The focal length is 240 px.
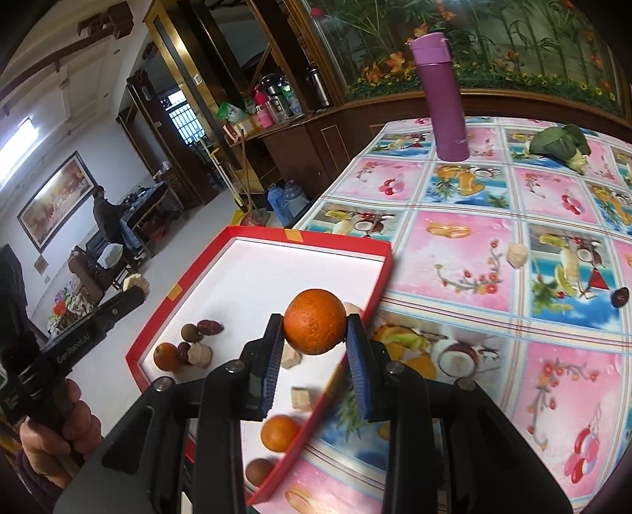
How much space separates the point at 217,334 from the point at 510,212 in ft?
1.228

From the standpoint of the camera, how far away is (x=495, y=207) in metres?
0.233

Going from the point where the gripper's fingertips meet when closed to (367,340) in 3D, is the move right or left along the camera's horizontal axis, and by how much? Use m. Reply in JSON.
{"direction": "right", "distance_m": 0.021}

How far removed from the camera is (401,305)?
0.206 meters

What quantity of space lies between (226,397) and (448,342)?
0.169m

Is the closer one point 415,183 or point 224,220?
point 415,183

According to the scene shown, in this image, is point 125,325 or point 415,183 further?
point 125,325

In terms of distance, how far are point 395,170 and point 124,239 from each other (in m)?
3.506

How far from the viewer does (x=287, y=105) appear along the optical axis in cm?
146.0

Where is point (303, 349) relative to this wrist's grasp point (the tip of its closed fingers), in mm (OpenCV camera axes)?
(-5, 5, -20)

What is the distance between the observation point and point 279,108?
58.82 inches

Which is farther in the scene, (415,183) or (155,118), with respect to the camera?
(155,118)

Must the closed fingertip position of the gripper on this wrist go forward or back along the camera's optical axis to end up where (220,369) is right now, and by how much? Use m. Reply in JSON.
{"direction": "back", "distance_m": 0.054}

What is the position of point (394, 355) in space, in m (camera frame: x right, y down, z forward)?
(0.065, 0.076, 0.177)

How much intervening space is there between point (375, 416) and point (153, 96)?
4.006 meters

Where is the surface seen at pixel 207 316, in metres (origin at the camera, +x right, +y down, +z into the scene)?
(-0.131, 0.069, 0.275)

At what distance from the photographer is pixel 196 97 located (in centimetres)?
159.8

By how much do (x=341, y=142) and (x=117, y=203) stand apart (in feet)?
14.452

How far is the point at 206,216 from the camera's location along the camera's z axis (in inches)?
116.96

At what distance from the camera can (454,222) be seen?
0.248m

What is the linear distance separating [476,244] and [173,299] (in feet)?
1.265

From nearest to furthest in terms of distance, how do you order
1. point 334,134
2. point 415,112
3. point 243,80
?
point 415,112, point 334,134, point 243,80

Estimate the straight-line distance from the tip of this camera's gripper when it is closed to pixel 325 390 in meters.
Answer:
0.054

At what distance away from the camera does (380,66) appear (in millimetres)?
948

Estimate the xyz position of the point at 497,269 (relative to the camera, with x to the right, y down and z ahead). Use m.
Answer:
(0.176, 0.008, 0.184)

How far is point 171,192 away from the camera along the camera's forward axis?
317.7cm

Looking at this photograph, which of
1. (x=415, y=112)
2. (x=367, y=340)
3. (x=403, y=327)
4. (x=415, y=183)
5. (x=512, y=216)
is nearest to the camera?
(x=367, y=340)
